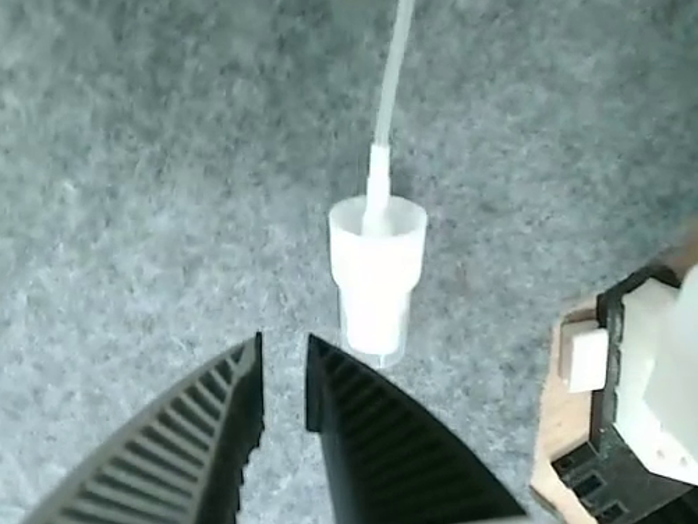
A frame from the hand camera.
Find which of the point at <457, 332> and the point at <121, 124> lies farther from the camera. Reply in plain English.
The point at <457, 332> is farther.

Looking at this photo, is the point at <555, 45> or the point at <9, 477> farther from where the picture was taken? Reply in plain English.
The point at <9, 477>, by depth.

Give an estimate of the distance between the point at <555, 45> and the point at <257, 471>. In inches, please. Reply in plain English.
Roughly 6 inches in a straight line.

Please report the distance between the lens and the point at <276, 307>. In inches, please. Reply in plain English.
It's roughly 7 inches from the lens.

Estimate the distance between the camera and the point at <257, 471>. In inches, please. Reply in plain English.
Looks like 7 inches.

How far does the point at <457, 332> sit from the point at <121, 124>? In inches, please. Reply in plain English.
4 inches or so.

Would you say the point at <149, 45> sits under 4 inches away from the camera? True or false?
false

